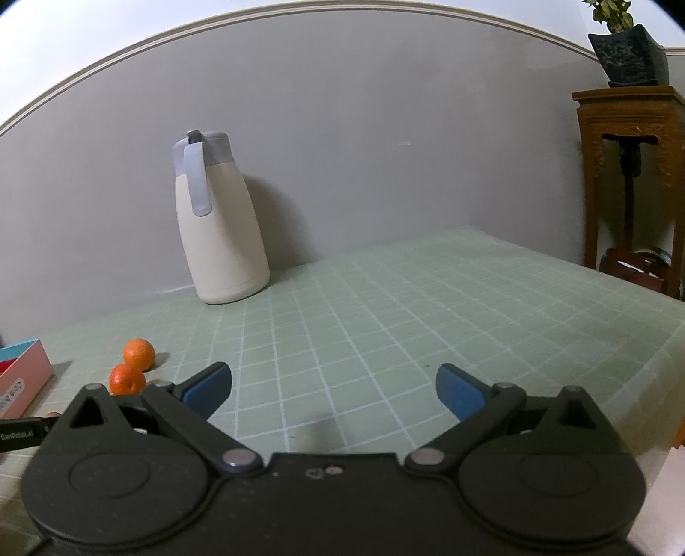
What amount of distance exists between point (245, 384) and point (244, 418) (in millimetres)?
47

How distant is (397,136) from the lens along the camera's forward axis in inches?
22.65

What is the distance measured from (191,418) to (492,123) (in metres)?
0.781

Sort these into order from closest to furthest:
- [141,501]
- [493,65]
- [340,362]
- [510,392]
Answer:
[141,501], [510,392], [340,362], [493,65]

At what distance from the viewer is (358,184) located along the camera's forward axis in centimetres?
59.1

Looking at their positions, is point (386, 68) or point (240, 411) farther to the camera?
point (386, 68)

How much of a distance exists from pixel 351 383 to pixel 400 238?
0.446m

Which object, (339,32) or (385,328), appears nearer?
(385,328)

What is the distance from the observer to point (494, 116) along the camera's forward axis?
1.946 feet

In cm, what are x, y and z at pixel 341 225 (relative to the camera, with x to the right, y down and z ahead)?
(1.5, -12.6, 60.9)

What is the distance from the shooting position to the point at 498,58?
1.807ft

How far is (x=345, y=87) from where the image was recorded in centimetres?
53.0

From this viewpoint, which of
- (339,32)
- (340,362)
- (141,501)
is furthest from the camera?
(339,32)

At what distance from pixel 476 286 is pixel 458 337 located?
122mm

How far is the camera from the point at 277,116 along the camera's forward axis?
0.527 m

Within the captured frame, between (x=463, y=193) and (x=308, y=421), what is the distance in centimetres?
59.9

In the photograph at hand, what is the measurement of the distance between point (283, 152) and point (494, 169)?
46.9cm

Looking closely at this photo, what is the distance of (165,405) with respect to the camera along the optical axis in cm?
7.4

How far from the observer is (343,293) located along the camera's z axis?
0.434 meters

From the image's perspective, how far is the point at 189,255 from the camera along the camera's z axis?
463 mm

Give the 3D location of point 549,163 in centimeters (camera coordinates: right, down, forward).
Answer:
(56.4, -33.4, 65.2)

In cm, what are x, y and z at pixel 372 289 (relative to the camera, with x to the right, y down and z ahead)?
(5.1, -0.2, 42.2)

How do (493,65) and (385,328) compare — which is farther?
(493,65)
